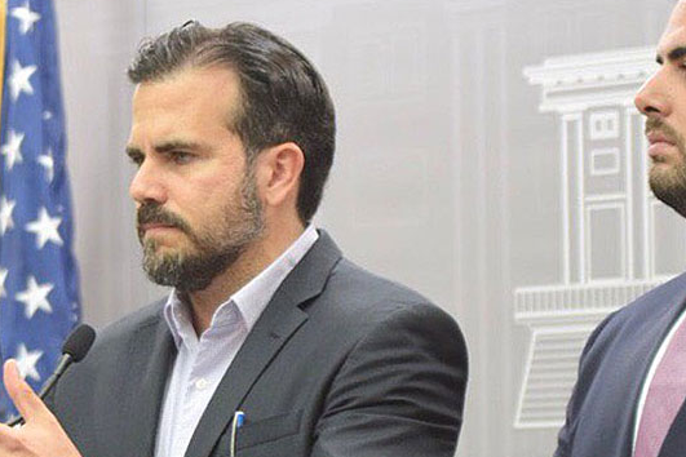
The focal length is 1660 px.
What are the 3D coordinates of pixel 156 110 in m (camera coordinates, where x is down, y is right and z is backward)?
(-0.22, -0.34, -3.08)

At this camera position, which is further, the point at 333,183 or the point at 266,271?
the point at 333,183

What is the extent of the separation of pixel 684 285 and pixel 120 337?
1047mm

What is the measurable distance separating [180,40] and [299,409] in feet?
2.63

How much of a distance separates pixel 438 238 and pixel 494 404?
0.50 m

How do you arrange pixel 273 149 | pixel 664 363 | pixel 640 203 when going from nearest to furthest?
pixel 664 363 < pixel 273 149 < pixel 640 203

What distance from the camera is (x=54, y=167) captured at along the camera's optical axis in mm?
5136

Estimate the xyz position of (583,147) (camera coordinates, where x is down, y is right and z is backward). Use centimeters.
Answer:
(-22, 65, -451)

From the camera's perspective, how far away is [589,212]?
4.49 metres

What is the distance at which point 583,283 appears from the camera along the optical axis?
4486mm

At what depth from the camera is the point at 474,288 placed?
4.65m

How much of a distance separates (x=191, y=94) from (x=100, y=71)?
2384 mm

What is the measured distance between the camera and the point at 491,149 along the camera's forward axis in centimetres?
465

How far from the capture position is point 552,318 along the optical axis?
178 inches

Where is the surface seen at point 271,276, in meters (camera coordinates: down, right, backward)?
(0.09, -0.13, -3.01)

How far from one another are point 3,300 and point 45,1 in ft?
3.15

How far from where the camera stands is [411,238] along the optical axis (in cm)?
476

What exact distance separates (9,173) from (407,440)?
2.68 m

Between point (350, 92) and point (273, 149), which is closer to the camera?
point (273, 149)

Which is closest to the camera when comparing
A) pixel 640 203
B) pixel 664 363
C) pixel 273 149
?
pixel 664 363

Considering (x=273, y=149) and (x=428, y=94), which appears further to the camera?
(x=428, y=94)

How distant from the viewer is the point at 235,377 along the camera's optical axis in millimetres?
2843

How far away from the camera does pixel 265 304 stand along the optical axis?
298 cm
